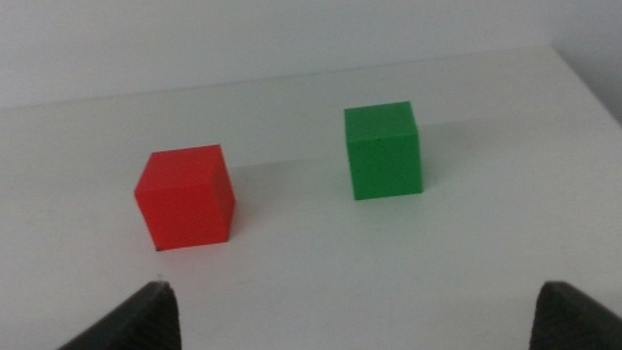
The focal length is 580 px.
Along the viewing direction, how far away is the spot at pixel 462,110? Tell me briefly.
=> I'd say 49.8 cm.
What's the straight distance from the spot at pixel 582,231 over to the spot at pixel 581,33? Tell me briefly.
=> Around 30.8 cm, point to point.
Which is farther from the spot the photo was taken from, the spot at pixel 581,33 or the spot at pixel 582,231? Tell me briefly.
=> The spot at pixel 581,33 lies farther out.
